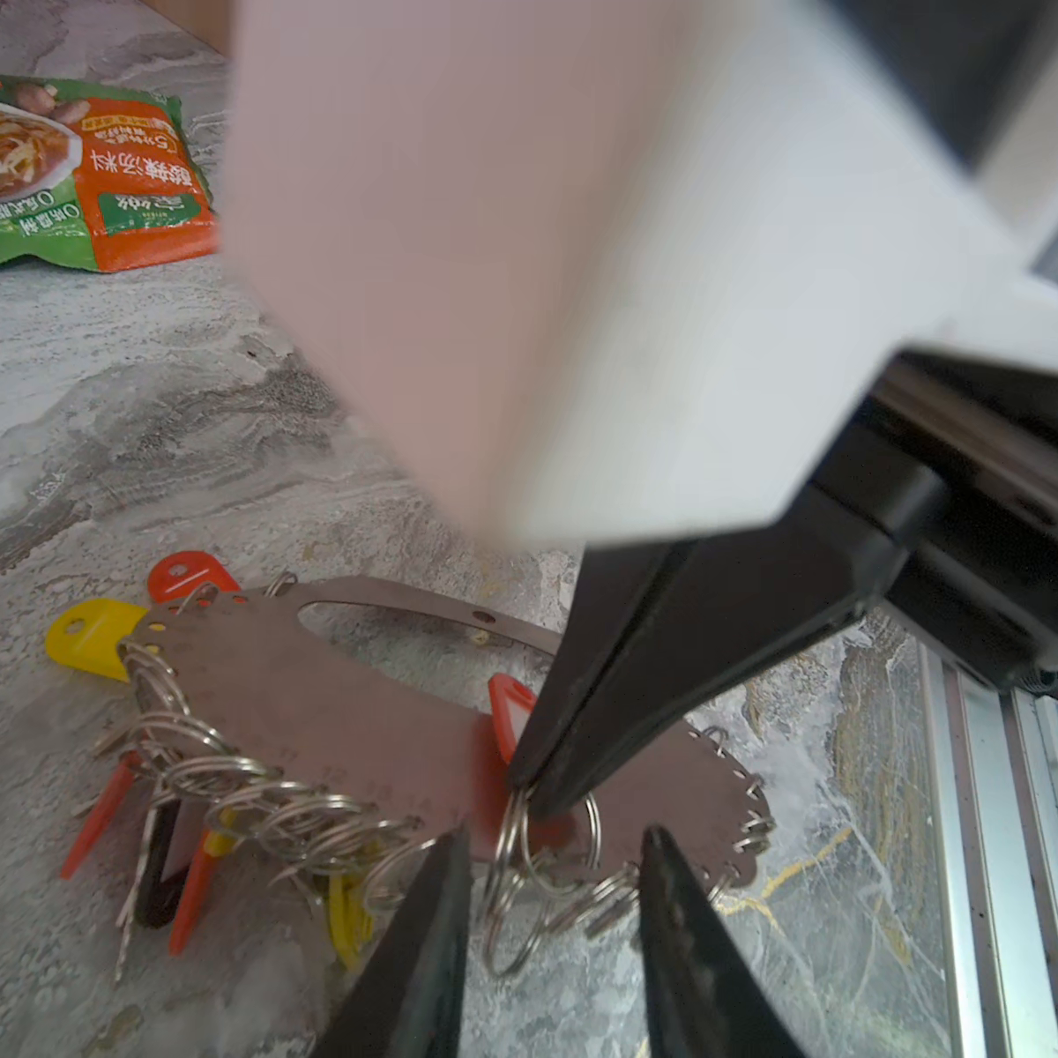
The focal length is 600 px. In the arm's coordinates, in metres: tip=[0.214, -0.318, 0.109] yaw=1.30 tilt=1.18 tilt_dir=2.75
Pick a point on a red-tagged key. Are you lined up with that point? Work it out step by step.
Red-tagged key: at (508, 709)
Going straight down, the gripper lands at: (511, 896)
Offset right in the image ≈ 0.001 m
Offset up in the image ≈ 0.042 m
Image right, in the arm's axes = (cos(yaw), sin(yaw)) = (cos(1.30), sin(1.30)) = (0.267, 0.964)
Image up, in the arm's axes = (-sin(yaw), cos(yaw)) = (-0.964, 0.267)
Move = offset right * image right + offset up * image up = 0.001 * (0.267, 0.964) + 0.042 * (-0.964, 0.267) = (-0.040, 0.012) m
Target = tip + move = (0.214, -0.318) + (-0.040, 0.012) = (0.174, -0.306) m
Distance to move = sqrt((-0.040)^2 + 0.012^2) = 0.042 m
Lined up (within 0.02 m)? 0.042 >= 0.02, so no
